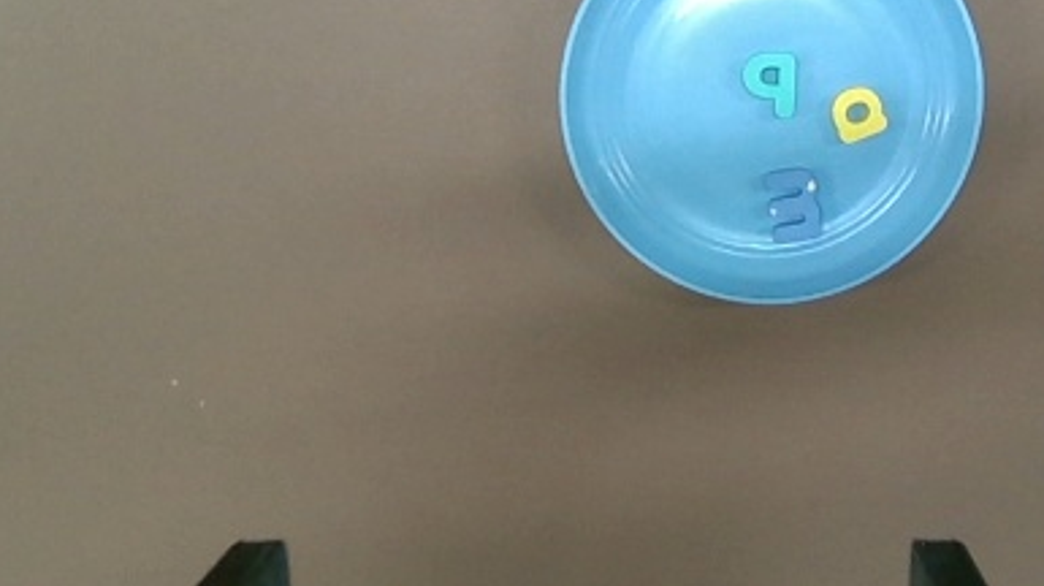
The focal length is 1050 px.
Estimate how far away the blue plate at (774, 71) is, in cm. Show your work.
Actual size ≈ 19.7 cm
Opposite edges: (562, 94), (982, 94)
Size in the image = 982 - 562 = 420 px
Depth = focal length × actual size / size in the image = 1050 × 19.7 / 420 = 49.2 cm
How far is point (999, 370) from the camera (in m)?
0.537
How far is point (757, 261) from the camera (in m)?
0.516
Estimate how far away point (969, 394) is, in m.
0.539
